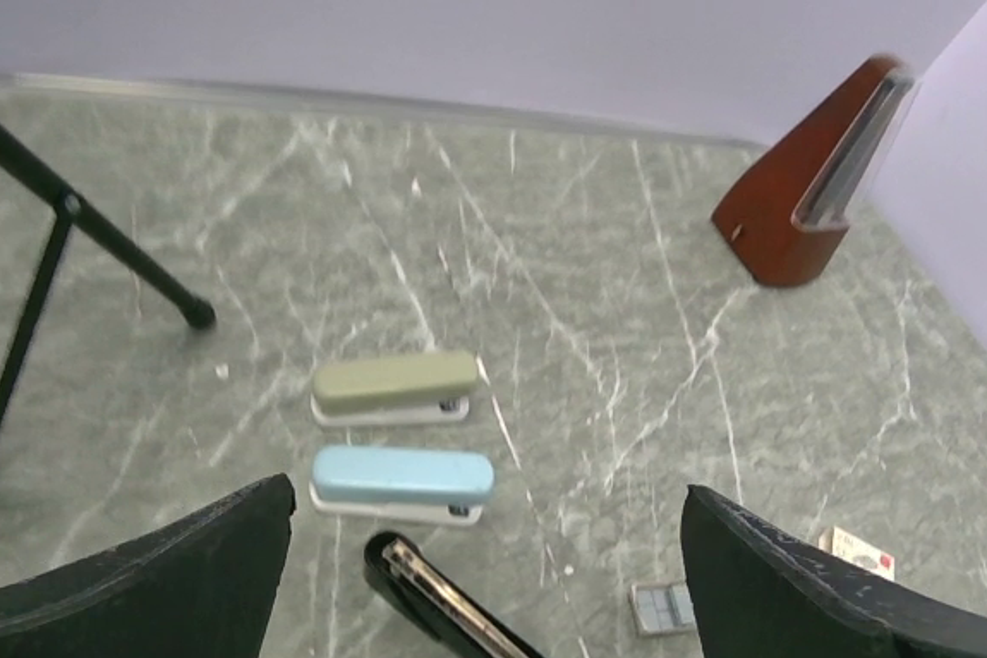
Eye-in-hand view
Robot, how far forward along the approach axis is the light blue stapler at (381,481) from your fingertips? Say it as you would aloud.
=> thirteen centimetres
how far is the black base rail at (4,145) away from the gripper tips
Say it as you would aloud.
=> twenty-five centimetres
I need to line up with the light blue stapler at (381,481). How far sideways? Say it as you would aloud.
=> seven centimetres left
